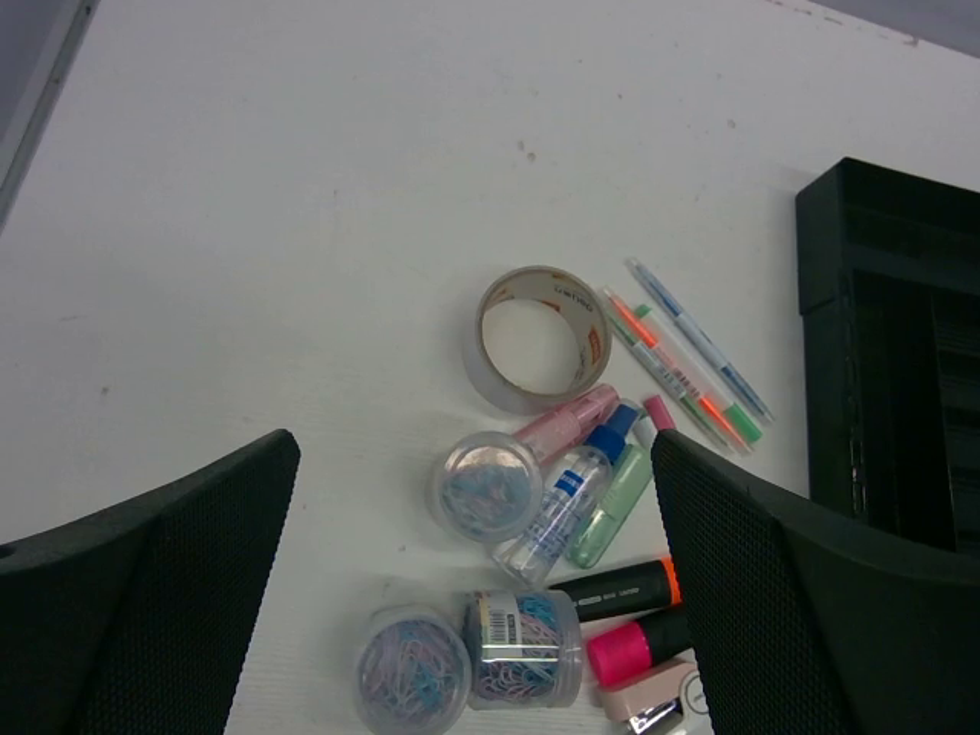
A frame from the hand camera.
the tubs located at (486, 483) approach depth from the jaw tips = 8.7 centimeters
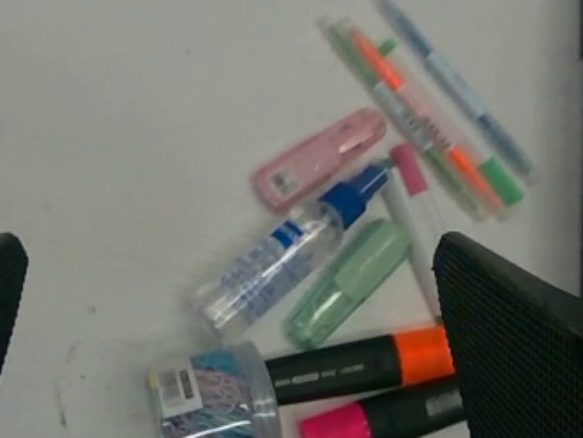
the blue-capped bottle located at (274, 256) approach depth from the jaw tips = 12.0 centimeters
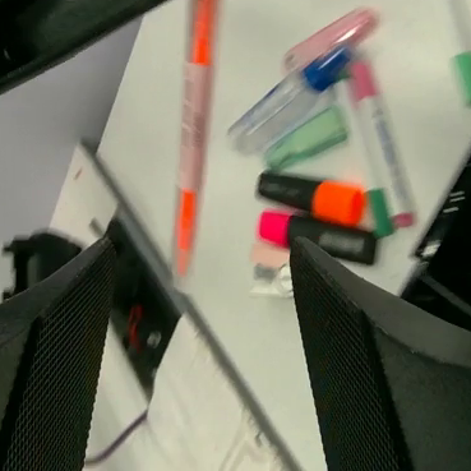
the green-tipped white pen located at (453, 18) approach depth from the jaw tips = 19.0 centimeters
